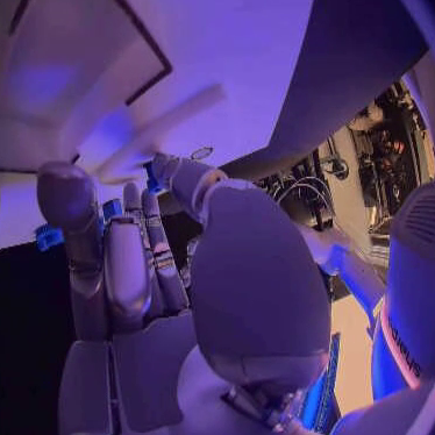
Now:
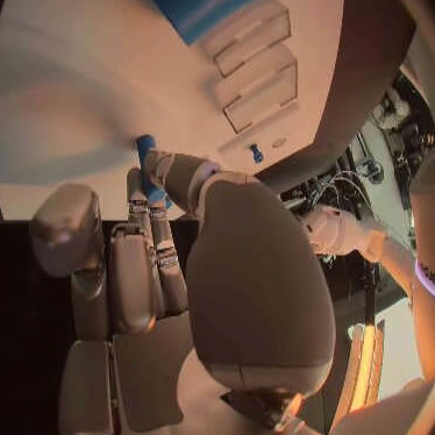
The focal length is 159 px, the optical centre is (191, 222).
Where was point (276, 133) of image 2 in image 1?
[188, 141]
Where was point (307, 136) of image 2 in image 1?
[257, 139]
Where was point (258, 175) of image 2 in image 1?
hidden
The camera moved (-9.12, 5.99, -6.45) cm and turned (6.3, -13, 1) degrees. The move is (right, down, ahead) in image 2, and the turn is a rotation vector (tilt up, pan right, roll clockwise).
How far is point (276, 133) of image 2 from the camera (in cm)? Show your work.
Match in image 1: (188, 141)
Lens distortion: too large to triangulate
Depth by eye ≈ 18.7 cm
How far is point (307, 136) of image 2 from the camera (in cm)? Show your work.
Match in image 1: (257, 139)
Lens distortion: too large to triangulate
Depth by eye ≈ 22.5 cm
